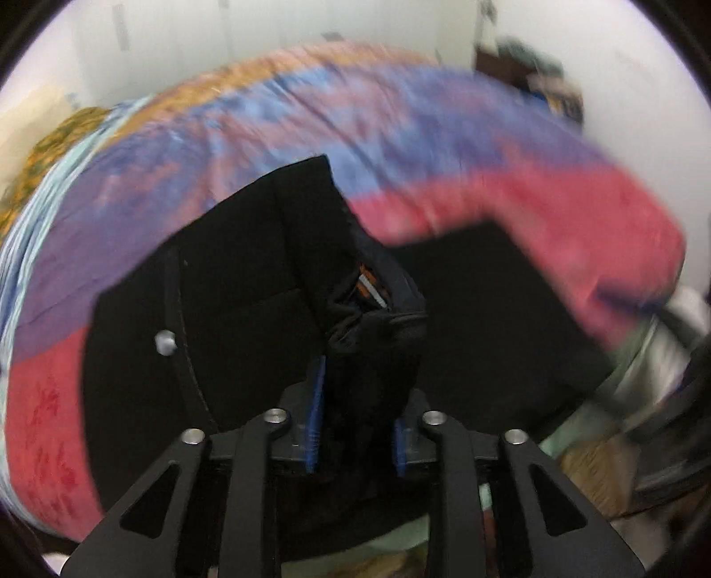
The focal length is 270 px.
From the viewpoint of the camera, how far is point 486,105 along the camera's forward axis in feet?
1.328

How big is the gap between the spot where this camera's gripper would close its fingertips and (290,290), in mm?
55

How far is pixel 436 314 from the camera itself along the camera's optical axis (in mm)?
167

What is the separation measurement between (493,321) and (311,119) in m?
0.380

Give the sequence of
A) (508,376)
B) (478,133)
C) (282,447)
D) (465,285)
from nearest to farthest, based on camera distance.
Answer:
(282,447) < (508,376) < (465,285) < (478,133)

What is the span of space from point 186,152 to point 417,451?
0.486m

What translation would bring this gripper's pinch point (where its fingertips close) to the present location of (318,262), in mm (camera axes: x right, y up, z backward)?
(-17, 50, -6)

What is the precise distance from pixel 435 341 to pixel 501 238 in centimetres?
11.8

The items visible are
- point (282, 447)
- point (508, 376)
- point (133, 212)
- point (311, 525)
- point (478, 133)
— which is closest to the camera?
point (282, 447)

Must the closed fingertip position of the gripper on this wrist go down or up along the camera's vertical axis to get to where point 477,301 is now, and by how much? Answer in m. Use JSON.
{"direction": "up", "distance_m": 0.029}

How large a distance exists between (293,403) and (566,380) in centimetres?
16.4

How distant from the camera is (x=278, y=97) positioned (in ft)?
1.436

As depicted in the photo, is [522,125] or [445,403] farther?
[522,125]

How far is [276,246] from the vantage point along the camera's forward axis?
0.154m

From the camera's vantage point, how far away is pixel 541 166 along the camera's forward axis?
11.40 inches

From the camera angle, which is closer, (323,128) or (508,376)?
(508,376)

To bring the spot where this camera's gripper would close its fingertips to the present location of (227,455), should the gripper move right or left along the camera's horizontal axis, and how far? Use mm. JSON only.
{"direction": "left", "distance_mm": 34}

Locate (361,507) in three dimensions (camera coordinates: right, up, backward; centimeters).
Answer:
(0.4, -10.7, -10.8)

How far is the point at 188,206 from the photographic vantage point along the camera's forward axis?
0.266m

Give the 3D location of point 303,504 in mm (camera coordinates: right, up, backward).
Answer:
(-25, -108, -109)

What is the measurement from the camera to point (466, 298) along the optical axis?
17.3 cm

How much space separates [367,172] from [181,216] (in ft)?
0.695

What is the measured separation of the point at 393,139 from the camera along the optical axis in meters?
0.315

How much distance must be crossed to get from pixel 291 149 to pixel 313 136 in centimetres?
4.2

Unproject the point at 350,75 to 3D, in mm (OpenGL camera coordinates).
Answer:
(-4, 512, -497)

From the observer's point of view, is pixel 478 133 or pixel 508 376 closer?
pixel 508 376

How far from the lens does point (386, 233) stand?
22.2 cm
